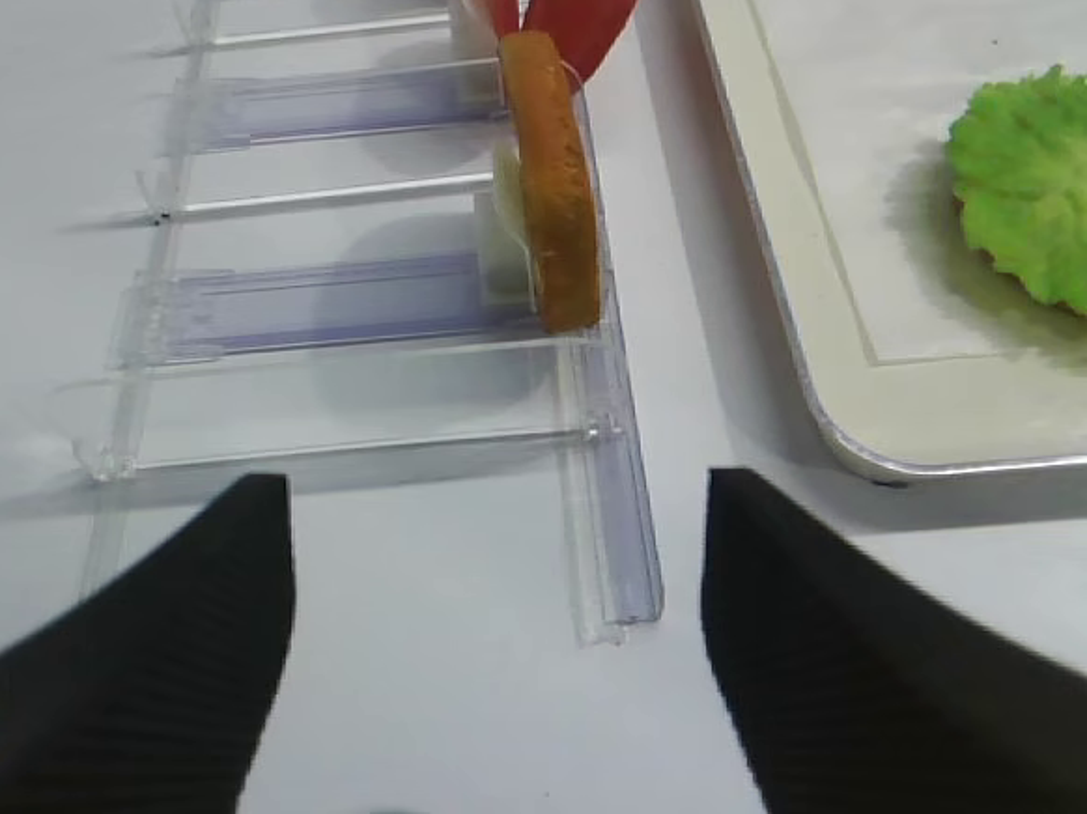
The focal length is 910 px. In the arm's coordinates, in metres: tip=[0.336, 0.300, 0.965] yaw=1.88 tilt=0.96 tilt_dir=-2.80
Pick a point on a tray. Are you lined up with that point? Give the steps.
Tray: pixel (927, 417)
Where the gripper would land if lowered vertically: (522, 744)
Offset right in the image ~ 0.136 m
Offset up in the image ~ 0.097 m
Image right, in the arm's axes = (cos(yaw), sin(yaw)) = (cos(1.88), sin(1.88)) = (-0.304, 0.953)
Image up, in the arm's axes = (-sin(yaw), cos(yaw)) = (-0.953, -0.304)
Move = offset right * image right + offset up * image up = 0.136 * (-0.304, 0.953) + 0.097 * (-0.953, -0.304) = (-0.134, 0.100) m
New position = tip + move = (0.336, 0.300) + (-0.134, 0.100) = (0.202, 0.400) m
Distance to move = sqrt((-0.134)**2 + 0.100**2) = 0.167 m
Lined up (within 0.02 m)? 0.167 >= 0.02, so no
